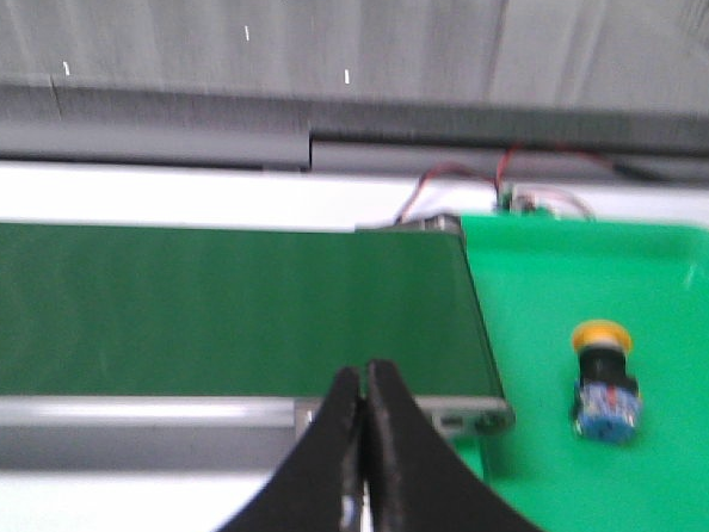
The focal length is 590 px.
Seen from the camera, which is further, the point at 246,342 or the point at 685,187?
the point at 685,187

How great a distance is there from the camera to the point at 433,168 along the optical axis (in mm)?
603

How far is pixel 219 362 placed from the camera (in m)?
0.319

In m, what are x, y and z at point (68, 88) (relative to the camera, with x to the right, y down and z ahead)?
(-0.257, -0.160, 0.532)

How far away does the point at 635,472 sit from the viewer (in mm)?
352

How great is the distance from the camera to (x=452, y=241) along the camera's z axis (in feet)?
1.346

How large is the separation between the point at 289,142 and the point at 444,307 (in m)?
0.298

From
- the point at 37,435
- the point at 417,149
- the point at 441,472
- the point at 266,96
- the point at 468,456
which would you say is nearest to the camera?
the point at 441,472

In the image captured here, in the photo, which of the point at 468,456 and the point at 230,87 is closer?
the point at 468,456

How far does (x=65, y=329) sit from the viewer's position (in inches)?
13.05

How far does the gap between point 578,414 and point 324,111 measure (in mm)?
340

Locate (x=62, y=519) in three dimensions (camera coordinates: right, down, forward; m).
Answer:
(-0.156, 0.136, 0.323)

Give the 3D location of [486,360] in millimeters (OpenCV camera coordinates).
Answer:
(73, 53, 328)

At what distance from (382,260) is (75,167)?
14.32 inches

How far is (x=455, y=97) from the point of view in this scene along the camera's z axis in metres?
0.549

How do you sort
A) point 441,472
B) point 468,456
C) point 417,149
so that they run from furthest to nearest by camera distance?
point 417,149, point 468,456, point 441,472

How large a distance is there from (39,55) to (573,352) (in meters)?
0.566

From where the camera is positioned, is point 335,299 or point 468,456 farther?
point 335,299

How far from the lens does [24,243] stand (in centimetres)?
38.6

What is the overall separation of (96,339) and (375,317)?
0.156m

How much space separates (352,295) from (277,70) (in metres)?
0.309

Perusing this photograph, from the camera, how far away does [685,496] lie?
0.341 meters

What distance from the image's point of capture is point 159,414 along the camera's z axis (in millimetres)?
303
